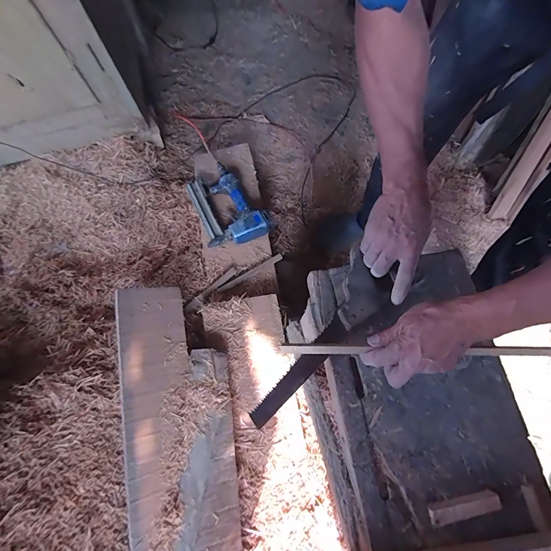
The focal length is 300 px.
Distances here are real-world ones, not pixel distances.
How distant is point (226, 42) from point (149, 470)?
1614 mm

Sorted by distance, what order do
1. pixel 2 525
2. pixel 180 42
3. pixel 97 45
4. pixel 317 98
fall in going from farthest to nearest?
pixel 180 42 → pixel 317 98 → pixel 97 45 → pixel 2 525

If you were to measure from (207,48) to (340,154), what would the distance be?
2.751 ft

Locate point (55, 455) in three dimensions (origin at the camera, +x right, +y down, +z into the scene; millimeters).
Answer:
(-398, 325, 552)

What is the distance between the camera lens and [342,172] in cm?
109.5

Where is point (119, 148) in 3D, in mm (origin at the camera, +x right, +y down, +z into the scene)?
(-476, -388, 929)

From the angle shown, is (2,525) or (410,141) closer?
(410,141)

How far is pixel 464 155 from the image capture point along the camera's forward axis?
1.106 metres

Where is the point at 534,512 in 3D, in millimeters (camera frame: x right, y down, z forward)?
(335, 307, 395)

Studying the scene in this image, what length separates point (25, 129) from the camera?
839 mm

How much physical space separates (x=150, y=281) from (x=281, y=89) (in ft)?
3.054

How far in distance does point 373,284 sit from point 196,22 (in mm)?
1853

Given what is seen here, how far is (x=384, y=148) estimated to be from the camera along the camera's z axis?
0.406m

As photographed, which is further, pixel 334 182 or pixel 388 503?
pixel 334 182

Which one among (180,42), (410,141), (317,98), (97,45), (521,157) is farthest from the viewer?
(180,42)

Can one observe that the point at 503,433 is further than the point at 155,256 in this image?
No

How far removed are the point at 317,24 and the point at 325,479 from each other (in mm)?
1793

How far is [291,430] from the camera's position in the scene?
64.7cm

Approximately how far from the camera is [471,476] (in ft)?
1.355

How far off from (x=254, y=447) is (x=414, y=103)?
66.1cm

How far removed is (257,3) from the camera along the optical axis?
59.53 inches

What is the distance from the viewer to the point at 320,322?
0.479 metres

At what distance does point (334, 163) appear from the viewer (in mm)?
1098
